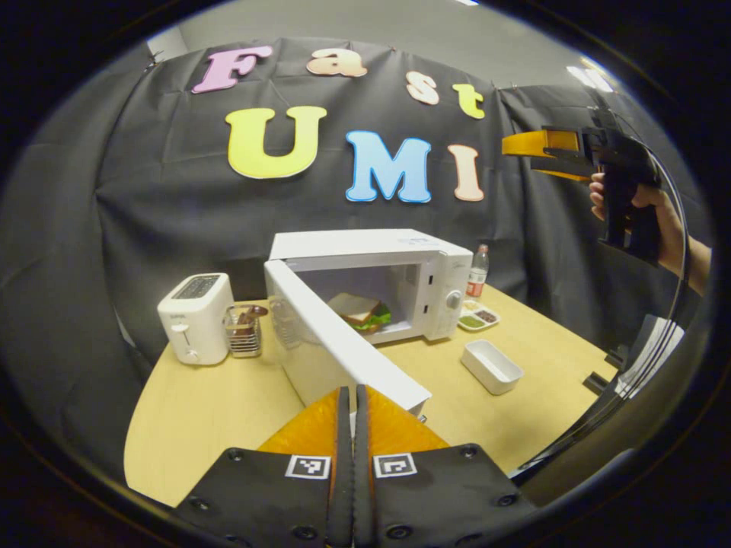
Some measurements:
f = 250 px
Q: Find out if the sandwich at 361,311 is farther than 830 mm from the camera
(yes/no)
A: no
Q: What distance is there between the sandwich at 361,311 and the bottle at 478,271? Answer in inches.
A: 18.6 in
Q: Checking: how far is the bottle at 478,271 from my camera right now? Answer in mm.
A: 813 mm
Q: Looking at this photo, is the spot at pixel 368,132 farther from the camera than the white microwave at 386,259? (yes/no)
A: yes
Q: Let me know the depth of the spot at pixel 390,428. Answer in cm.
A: 8.9 cm
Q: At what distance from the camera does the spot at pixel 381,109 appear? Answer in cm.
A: 78.0 cm
